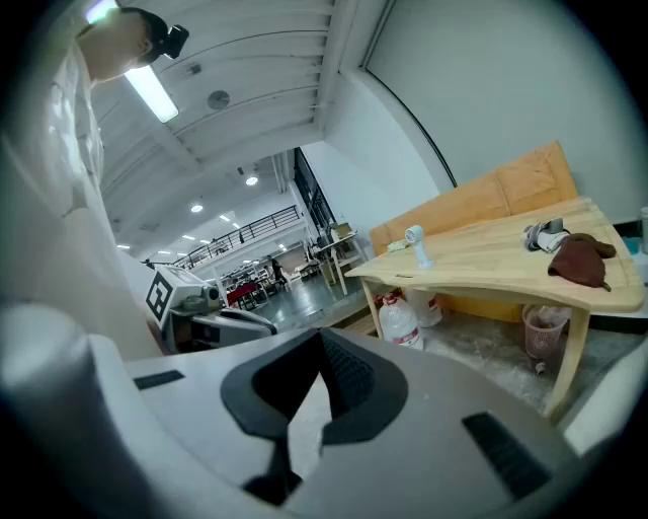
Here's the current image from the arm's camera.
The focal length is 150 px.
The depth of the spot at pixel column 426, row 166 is 1.0 meters.
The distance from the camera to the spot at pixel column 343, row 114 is 1.4 meters.
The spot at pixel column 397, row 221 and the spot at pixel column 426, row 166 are 0.6 meters apart.
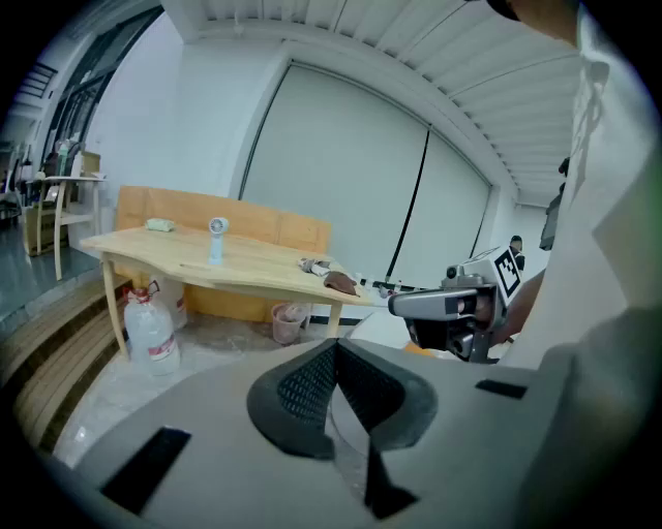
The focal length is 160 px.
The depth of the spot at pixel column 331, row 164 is 1.3 meters.
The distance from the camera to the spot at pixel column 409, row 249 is 1.8 meters.
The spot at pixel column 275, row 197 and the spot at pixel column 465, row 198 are 2.6 meters apart.
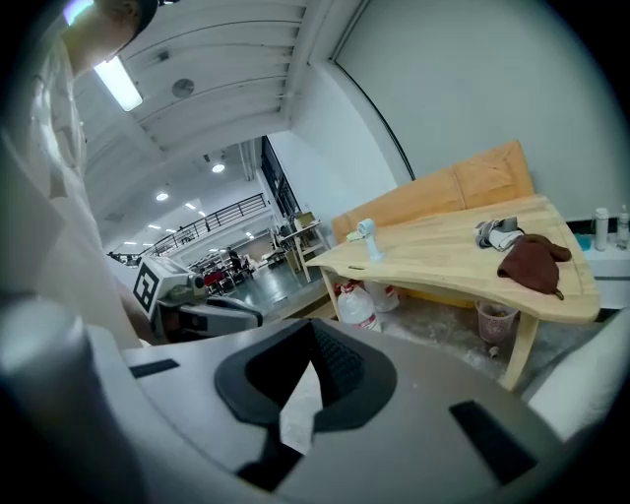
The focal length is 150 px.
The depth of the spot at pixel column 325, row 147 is 1.6 meters.
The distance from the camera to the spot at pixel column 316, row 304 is 1.8 meters.
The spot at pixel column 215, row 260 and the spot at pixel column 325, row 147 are 5.9 meters apart.
